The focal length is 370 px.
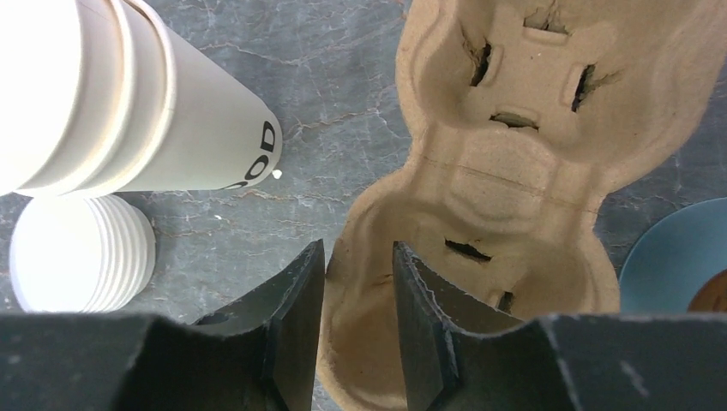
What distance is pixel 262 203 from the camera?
254 mm

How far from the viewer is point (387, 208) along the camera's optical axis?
0.149 metres

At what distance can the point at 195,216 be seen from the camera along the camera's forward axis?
27.0 centimetres

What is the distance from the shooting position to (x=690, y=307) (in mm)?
125

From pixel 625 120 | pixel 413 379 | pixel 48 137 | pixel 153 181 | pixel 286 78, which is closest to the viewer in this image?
pixel 413 379

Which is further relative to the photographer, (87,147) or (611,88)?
(611,88)

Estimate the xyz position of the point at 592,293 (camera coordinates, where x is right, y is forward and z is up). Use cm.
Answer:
(8.0, 12.7, -3.0)

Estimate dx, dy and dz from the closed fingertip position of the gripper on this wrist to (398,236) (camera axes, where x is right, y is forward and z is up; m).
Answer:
(0.017, 0.010, 0.004)

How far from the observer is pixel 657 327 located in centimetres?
3.3

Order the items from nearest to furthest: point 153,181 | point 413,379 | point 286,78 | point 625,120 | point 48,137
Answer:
point 413,379 → point 48,137 → point 625,120 → point 153,181 → point 286,78

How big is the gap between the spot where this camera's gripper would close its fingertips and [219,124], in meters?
0.093

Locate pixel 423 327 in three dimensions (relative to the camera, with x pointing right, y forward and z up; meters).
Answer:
(0.013, 0.078, -0.025)

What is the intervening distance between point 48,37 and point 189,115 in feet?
0.164

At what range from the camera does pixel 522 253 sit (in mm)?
150

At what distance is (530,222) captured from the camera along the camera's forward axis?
0.137 metres

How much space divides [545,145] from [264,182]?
0.588 feet

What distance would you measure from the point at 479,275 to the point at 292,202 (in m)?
0.134

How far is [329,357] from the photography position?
0.462 ft

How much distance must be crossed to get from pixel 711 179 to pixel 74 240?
1.207 ft

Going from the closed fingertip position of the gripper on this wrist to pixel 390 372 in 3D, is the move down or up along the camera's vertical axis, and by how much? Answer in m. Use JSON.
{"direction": "down", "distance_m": 0.052}

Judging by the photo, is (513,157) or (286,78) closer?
(513,157)

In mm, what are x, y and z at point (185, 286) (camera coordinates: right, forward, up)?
(-129, 270, -58)

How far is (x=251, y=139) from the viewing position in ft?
0.689

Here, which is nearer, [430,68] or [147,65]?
[147,65]

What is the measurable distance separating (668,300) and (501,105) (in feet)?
0.342

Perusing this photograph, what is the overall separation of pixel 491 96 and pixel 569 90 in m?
0.033

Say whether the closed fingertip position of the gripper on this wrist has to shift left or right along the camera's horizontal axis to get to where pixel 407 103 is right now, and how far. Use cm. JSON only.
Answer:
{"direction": "right", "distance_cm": 2.0}
